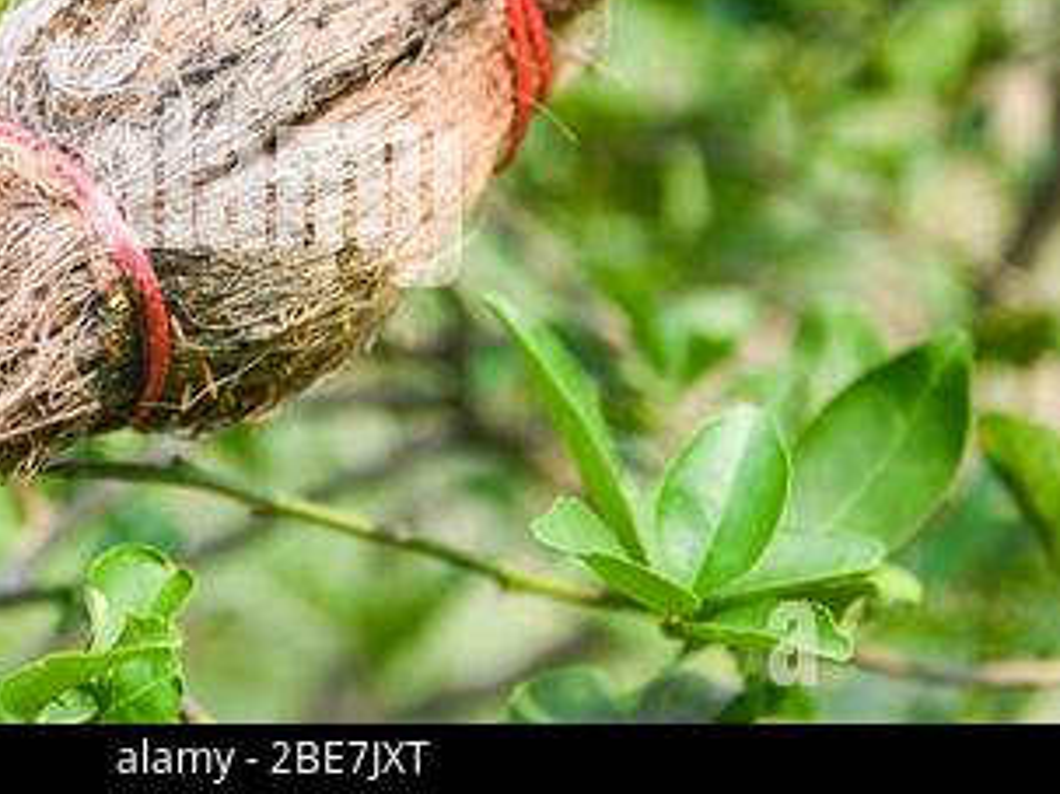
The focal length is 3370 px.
- the green leaf at 575,424 max extent: 4.5 centimetres.
- estimated 3D distance, the green leaf at 575,424 to the brown fibrous husk at 211,155: 7.5 centimetres.
- the brown fibrous husk depth from viewpoint: 48.5 centimetres.
